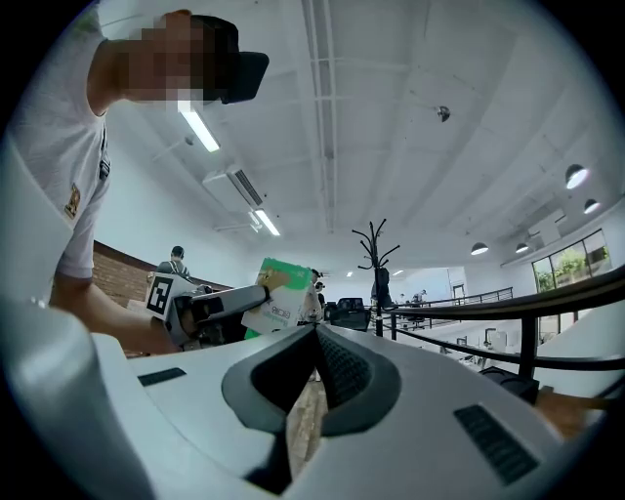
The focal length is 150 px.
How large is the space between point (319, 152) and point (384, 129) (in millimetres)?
1355

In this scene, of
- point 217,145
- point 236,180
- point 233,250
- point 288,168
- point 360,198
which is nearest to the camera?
point 217,145

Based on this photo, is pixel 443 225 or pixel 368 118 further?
pixel 443 225

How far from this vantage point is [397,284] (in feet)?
17.875

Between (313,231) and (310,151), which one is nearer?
(310,151)

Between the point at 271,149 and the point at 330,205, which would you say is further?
the point at 330,205

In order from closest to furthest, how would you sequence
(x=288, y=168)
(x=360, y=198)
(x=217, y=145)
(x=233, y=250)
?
(x=217, y=145) < (x=288, y=168) < (x=360, y=198) < (x=233, y=250)

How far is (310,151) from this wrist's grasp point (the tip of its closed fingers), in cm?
310.4

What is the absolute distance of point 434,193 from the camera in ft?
11.450

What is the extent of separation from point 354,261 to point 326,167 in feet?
11.707

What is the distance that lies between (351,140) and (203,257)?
15.416ft

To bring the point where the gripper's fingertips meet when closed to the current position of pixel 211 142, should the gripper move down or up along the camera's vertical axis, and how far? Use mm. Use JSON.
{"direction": "up", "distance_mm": 1692}

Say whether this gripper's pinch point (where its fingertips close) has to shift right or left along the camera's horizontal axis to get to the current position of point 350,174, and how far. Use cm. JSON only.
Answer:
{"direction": "right", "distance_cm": 90.6}

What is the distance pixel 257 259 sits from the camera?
18.779 feet

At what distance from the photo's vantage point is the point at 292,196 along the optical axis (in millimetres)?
3941

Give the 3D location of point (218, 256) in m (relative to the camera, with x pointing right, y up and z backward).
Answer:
(-3.005, -0.215, -4.190)

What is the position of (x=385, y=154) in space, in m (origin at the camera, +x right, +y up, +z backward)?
(1.577, 2.079, -2.711)

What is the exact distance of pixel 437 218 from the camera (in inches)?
173.94

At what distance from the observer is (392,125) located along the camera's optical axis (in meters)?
2.091

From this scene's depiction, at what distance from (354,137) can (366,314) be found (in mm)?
3200

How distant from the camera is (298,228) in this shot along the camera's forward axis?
538.7cm

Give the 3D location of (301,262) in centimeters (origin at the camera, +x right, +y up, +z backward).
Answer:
(-45.8, -48.6, -560.0)

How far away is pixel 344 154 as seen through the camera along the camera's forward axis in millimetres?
2820

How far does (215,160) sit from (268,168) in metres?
1.187

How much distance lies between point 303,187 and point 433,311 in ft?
11.986

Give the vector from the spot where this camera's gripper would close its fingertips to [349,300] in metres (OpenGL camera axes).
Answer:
(0.506, -0.654, -1.851)

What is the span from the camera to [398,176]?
3199 mm
